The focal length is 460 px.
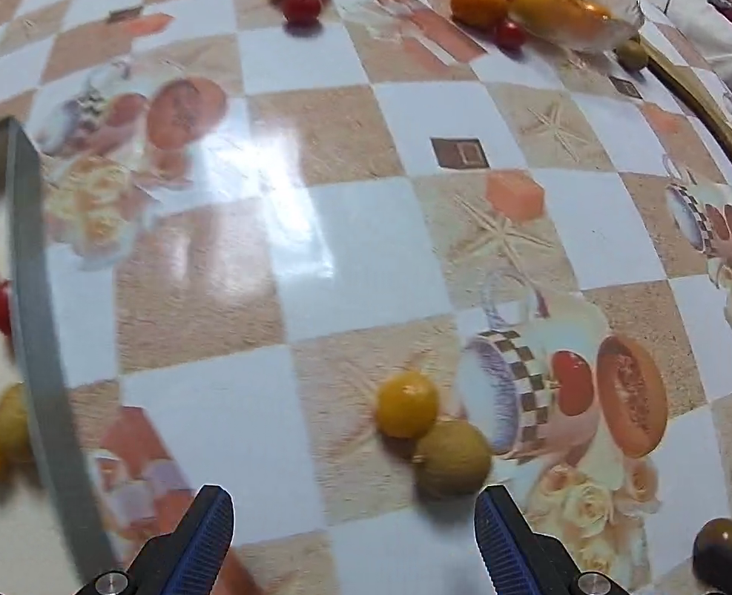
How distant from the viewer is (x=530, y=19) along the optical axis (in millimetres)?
250

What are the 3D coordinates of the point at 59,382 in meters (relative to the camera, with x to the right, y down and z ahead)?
(-0.111, 0.026, 0.137)

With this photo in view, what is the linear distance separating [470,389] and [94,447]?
0.457ft

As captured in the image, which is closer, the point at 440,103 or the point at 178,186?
the point at 178,186

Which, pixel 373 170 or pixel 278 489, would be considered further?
pixel 373 170

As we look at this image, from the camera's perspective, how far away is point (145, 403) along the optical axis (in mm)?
145

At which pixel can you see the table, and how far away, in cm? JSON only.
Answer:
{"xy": [275, 224], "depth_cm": 18.0}

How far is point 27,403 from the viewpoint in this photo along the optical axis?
4.23 inches

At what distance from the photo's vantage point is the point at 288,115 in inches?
8.11

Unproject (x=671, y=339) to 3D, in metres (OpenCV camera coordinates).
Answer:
(0.147, 0.014, 0.185)

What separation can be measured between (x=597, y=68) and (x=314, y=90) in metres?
0.207

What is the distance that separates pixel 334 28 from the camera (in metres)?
0.242

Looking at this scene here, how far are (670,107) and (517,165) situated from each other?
0.189 metres

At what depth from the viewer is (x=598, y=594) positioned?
6.3 centimetres

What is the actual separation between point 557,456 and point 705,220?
19.1 centimetres

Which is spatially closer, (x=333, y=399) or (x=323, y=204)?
(x=333, y=399)

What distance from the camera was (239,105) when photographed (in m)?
0.206

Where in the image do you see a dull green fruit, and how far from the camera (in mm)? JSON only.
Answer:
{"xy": [453, 459], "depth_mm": 129}

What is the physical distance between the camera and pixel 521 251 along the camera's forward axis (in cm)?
19.0
